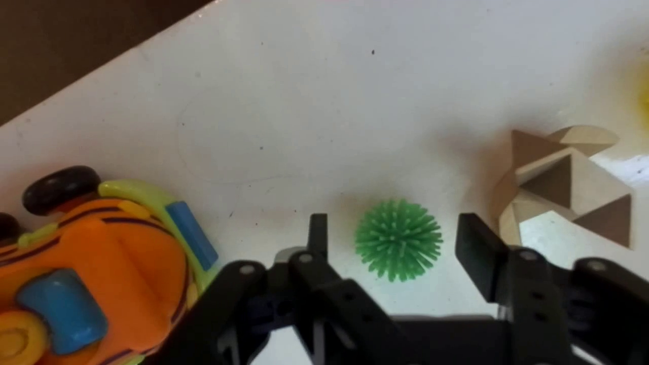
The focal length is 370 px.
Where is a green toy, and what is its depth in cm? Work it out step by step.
Pixel: (398, 240)
Edge pixels: (375, 205), (422, 275)
Span in pixels = sqrt((422 - 375)^2 + (275 - 205)^2) = 84 px
Actual span: about 3.7 cm
Depth = focal length * actual span / span in pixels = 370 * 3.7 / 84 = 16.3 cm
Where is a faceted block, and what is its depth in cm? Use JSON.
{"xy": [597, 183], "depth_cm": 15.1}
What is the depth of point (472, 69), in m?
0.185
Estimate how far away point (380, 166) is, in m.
0.187
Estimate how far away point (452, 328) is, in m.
0.092
